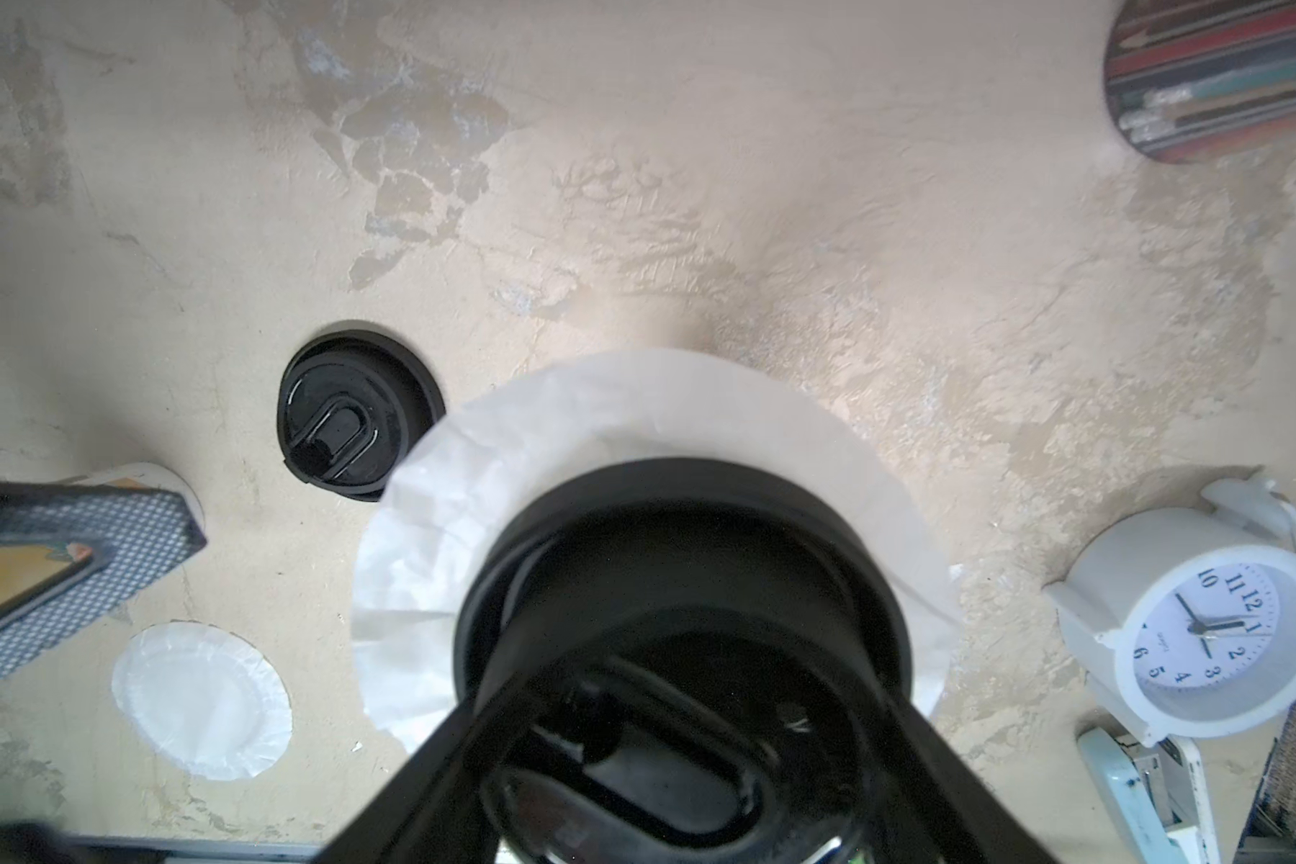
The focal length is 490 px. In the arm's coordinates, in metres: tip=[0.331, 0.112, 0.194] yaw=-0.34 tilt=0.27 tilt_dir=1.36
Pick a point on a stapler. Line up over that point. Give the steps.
Stapler: at (1144, 786)
Going straight down, the gripper lands at: (698, 456)
Gap right in the picture ≈ 0.258 m
Gap up in the picture ≈ -0.174 m
Picture right, in the arm's axes = (cos(yaw), sin(yaw)) = (cos(-0.34), sin(-0.34)) = (0.943, -0.333)
Picture up, in the arm's axes = (-sin(yaw), cos(yaw)) = (0.333, 0.943)
Move = gap right × picture right + gap up × picture up = 0.258 × (0.943, -0.333) + (-0.174) × (0.333, 0.943) = (0.185, -0.250) m
New position = tip + move = (0.331, 0.112) + (0.185, -0.250) = (0.516, -0.138) m
Distance to move = √(0.185² + (-0.250)²) = 0.311 m
Already lined up (within 0.02 m)? 0.311 ≥ 0.02, so no
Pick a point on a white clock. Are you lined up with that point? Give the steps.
White clock: at (1204, 635)
Going straight down, the gripper lands at: (698, 456)
Gap right in the picture ≈ 0.267 m
Gap up in the picture ≈ -0.081 m
Picture right, in the arm's axes = (cos(yaw), sin(yaw)) = (cos(-0.34), sin(-0.34)) = (0.943, -0.333)
Picture up, in the arm's axes = (-sin(yaw), cos(yaw)) = (0.333, 0.943)
Move = gap right × picture right + gap up × picture up = 0.267 × (0.943, -0.333) + (-0.081) × (0.333, 0.943) = (0.225, -0.165) m
New position = tip + move = (0.331, 0.112) + (0.225, -0.165) = (0.556, -0.053) m
Distance to move = √(0.225² + (-0.165)²) = 0.279 m
Lined up (within 0.02 m)? 0.279 ≥ 0.02, so no
